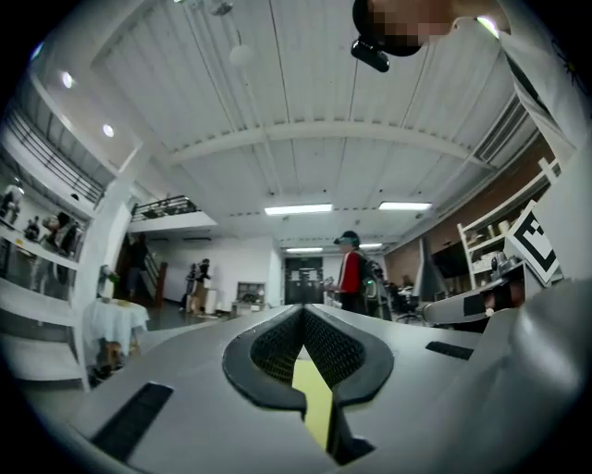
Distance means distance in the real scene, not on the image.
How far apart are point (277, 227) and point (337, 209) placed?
1.99 metres

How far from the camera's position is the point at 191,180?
7.510 ft

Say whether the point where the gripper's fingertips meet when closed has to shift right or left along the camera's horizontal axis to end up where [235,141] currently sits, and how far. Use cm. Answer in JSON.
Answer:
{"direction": "left", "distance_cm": 90.8}

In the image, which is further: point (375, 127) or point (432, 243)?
point (432, 243)

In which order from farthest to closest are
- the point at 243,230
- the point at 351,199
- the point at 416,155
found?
the point at 243,230, the point at 351,199, the point at 416,155

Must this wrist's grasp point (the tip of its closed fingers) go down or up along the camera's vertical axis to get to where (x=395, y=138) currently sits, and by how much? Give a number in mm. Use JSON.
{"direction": "up", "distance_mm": 1431}

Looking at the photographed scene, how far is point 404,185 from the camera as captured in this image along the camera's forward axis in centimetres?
266.2

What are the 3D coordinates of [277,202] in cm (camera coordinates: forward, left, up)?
(326.1, 56.8, 84.4)

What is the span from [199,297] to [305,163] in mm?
4763

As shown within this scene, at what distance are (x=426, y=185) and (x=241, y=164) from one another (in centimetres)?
400.6

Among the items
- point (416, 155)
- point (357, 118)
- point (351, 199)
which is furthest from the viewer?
point (351, 199)

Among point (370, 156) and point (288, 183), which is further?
point (288, 183)

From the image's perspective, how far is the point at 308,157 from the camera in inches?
83.29

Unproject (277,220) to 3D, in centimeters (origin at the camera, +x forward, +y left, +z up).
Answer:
(412.9, 73.9, 50.5)

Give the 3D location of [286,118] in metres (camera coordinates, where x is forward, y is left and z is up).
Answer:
(1.484, 0.201, 1.538)

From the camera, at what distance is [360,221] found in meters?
4.28

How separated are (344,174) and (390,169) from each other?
917 millimetres

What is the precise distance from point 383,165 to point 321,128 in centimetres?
140.8

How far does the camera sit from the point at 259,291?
4295 mm

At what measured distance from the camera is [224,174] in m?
2.32

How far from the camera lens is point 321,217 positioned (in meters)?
4.00

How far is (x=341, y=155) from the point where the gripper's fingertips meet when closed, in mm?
2488

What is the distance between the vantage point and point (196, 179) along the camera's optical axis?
2.33m

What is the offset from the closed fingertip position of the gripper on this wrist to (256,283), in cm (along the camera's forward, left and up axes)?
(427.8, 149.3, -146.1)

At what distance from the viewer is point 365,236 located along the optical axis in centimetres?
553.2

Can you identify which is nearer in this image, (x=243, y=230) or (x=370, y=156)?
(x=370, y=156)

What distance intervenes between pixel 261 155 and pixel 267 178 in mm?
515
